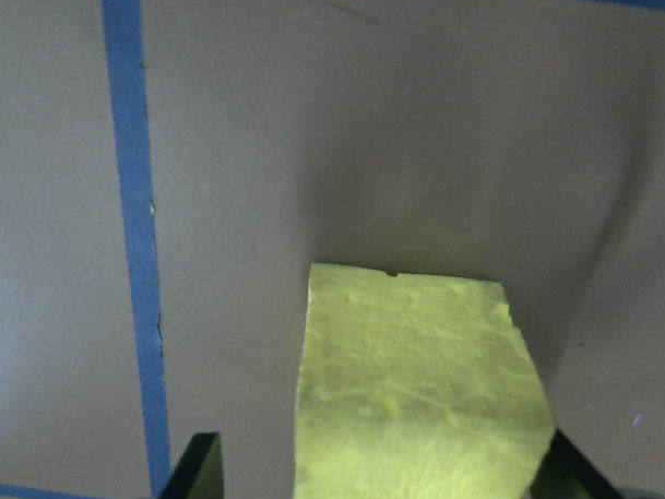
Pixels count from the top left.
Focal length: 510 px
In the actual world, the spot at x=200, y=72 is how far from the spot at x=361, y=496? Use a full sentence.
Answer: From the spot at x=200, y=72 to the spot at x=361, y=496 it is 119 mm.
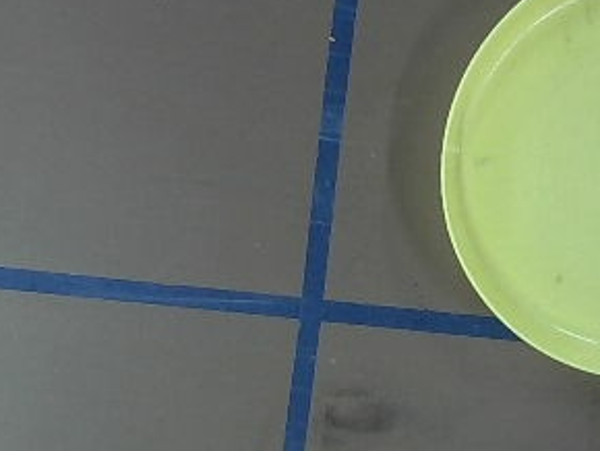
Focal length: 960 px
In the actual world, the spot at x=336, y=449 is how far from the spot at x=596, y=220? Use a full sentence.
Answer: From the spot at x=336, y=449 to the spot at x=596, y=220 it is 156 mm.
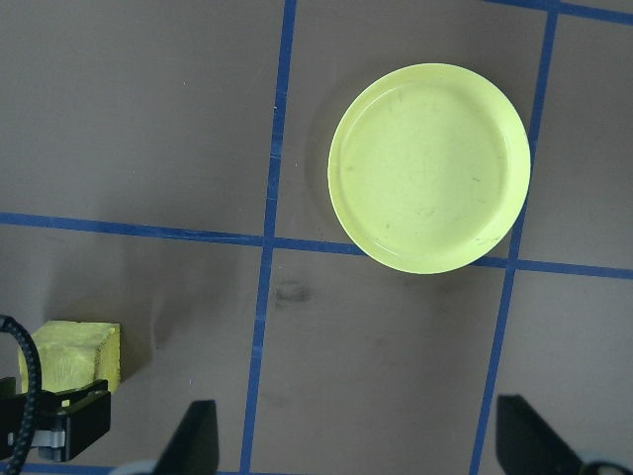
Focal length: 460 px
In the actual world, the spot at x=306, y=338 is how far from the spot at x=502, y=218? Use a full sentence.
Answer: From the spot at x=306, y=338 to the spot at x=502, y=218 it is 217 mm.
